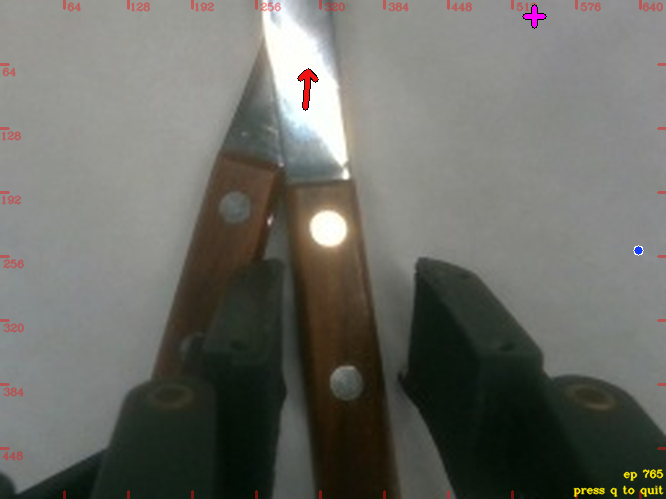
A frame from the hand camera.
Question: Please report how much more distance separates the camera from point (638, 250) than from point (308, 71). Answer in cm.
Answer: 2.5 cm.

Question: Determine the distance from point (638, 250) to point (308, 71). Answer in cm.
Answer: 7.7 cm.

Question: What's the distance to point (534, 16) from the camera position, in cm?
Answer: 12.5 cm.

